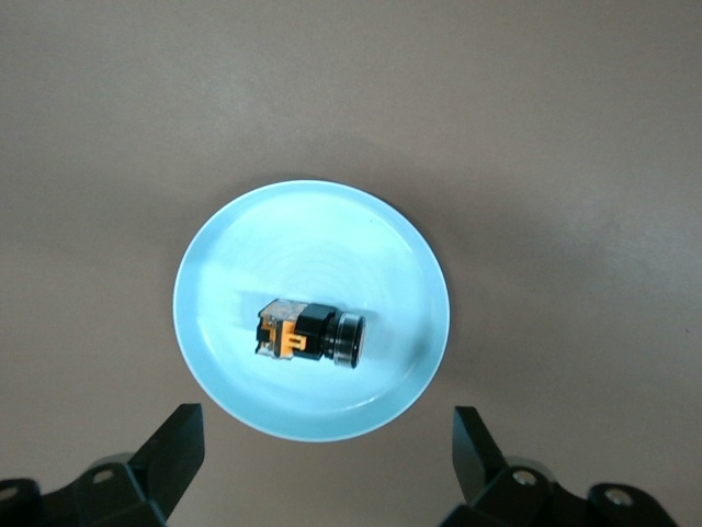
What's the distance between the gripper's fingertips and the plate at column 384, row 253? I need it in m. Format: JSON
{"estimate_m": 0.142}

